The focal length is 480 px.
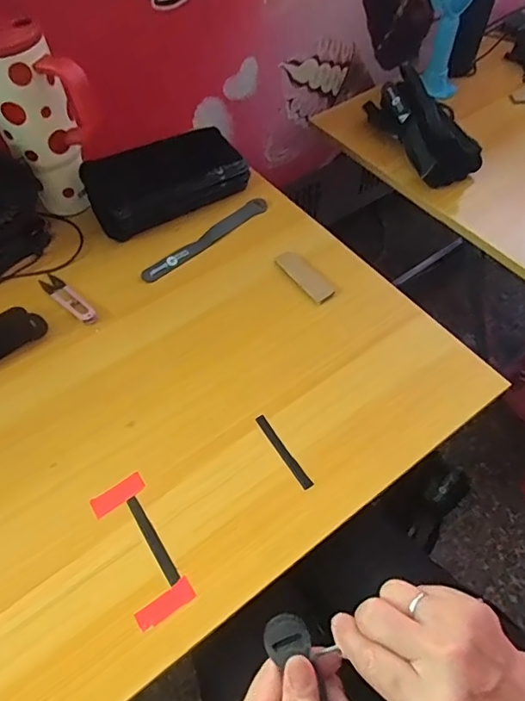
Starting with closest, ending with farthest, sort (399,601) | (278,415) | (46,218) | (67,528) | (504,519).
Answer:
(399,601) → (67,528) → (278,415) → (46,218) → (504,519)

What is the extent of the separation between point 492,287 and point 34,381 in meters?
1.056

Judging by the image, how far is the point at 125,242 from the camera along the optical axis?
633 millimetres

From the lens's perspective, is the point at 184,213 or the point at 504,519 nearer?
the point at 184,213

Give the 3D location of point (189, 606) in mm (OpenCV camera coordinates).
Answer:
(-59, 209, 395)

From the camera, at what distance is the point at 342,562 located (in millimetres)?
490

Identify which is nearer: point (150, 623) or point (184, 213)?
point (150, 623)

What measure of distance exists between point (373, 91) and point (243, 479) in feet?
2.220

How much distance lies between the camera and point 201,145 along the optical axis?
26.07 inches

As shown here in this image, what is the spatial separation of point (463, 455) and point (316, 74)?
31.24 inches

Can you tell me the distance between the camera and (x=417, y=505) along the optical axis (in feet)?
2.960

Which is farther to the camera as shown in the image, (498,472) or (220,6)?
(498,472)

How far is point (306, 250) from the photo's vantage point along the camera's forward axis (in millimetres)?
596

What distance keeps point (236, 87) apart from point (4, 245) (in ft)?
1.403

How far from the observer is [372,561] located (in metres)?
0.483

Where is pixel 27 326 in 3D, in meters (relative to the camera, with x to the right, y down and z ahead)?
(-0.260, -0.026, 0.538)

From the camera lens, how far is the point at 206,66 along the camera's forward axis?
707 millimetres

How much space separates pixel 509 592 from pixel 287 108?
3.164 feet

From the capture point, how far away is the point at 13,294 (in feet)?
1.902

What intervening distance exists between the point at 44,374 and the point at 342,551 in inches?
14.17

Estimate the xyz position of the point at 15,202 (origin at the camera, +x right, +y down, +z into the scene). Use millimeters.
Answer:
(-293, -175, 574)

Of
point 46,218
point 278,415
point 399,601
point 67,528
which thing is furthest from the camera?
point 46,218

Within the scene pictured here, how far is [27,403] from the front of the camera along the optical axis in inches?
19.37
